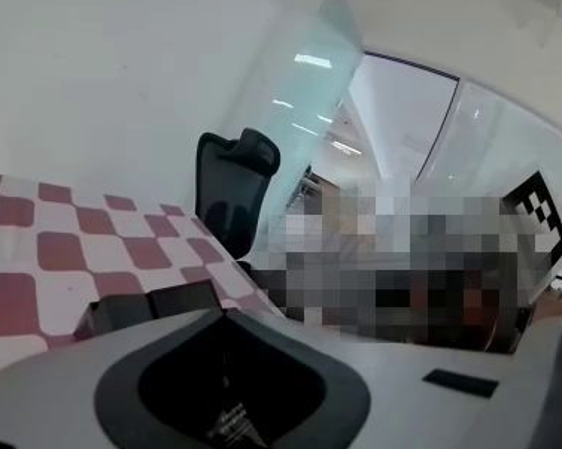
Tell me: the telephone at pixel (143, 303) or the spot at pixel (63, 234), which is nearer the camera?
telephone at pixel (143, 303)
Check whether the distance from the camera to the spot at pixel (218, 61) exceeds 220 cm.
No.
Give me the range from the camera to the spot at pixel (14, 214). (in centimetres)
18.5
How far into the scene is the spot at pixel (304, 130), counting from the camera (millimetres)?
1761
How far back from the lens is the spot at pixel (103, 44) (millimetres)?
498
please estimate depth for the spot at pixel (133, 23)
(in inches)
20.9
